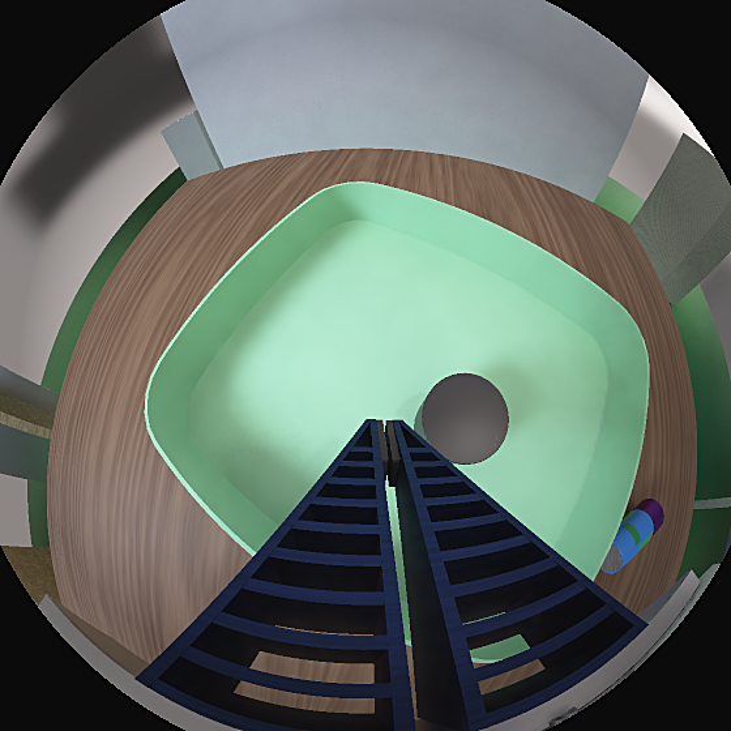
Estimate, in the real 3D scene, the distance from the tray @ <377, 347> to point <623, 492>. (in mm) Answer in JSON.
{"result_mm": 188}
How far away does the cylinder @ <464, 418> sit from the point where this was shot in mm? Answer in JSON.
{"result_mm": 110}
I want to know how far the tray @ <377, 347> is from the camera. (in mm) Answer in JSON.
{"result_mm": 164}
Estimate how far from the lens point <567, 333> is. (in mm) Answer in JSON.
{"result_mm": 157}
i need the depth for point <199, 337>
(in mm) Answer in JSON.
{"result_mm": 149}
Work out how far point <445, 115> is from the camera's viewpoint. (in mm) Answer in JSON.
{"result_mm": 289}
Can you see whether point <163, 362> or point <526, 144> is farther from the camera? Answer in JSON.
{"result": "point <526, 144>"}
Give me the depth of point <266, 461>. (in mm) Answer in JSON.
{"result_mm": 142}
